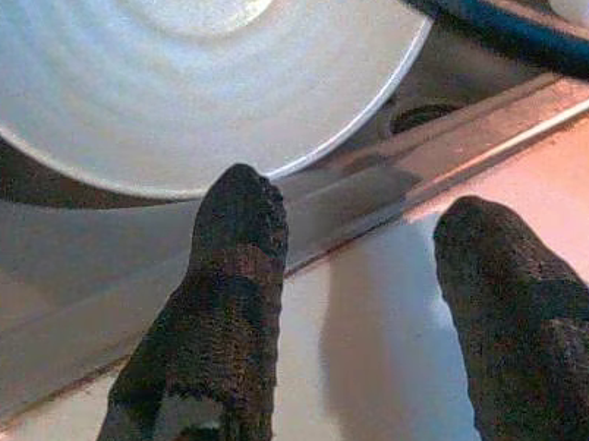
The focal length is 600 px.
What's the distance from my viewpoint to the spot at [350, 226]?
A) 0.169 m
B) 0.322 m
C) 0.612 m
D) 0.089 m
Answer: A
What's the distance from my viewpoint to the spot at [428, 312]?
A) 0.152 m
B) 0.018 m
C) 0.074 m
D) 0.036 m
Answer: A
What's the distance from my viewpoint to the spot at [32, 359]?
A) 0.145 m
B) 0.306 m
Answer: A
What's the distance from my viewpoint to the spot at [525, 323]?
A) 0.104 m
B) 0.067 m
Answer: B
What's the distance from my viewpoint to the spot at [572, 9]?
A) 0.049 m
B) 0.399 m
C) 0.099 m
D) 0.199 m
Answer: C
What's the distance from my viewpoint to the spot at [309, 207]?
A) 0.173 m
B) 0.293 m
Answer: A
